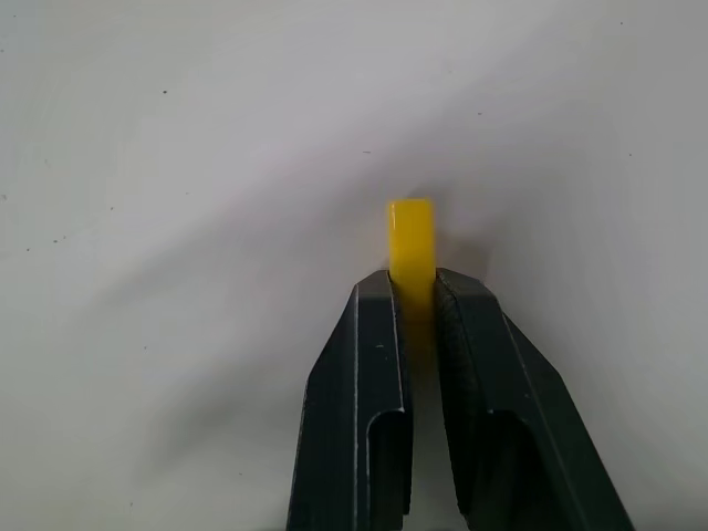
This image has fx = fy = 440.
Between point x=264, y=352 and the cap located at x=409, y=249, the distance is 40 mm.
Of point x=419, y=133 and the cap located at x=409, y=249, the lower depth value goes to the cap located at x=409, y=249.
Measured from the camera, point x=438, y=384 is 92 mm away.
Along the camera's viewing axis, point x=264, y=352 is 100 mm out.
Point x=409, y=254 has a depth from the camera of 92 mm.
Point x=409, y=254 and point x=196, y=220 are 56 mm apart.
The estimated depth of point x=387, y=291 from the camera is 80 mm.
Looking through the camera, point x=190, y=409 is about 97 mm away.
